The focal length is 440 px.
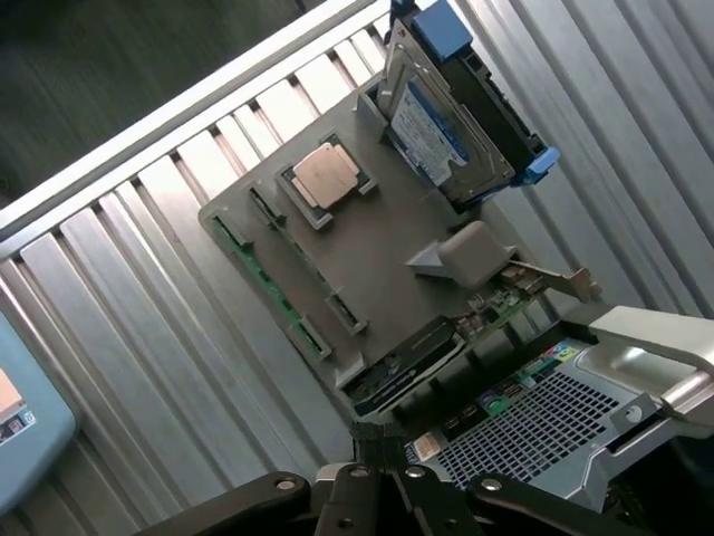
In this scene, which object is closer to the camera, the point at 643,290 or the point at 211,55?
the point at 643,290

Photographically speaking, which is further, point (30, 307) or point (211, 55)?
point (211, 55)

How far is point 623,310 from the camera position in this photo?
31.6 centimetres

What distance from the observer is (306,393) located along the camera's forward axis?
379 millimetres

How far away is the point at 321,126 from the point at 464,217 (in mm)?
141

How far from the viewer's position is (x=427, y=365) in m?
0.30

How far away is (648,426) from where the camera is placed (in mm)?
233

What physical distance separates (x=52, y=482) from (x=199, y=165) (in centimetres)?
30.0

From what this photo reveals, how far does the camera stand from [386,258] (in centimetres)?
37.0

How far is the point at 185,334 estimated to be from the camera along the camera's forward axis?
376 mm

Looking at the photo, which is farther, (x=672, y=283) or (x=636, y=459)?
(x=672, y=283)

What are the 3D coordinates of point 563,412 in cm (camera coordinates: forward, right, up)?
(27.7, 13.2, -8.8)

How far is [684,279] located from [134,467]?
51.3 cm

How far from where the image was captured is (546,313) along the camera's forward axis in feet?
1.27

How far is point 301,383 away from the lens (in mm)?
379

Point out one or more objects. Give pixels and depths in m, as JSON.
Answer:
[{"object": "silver hard drive", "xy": [441, 124], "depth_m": 0.256}, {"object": "CPU", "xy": [327, 172], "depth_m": 0.354}]

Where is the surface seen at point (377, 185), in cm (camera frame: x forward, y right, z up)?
(36.9, 1.8, 7.3)

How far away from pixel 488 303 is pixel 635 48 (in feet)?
0.91
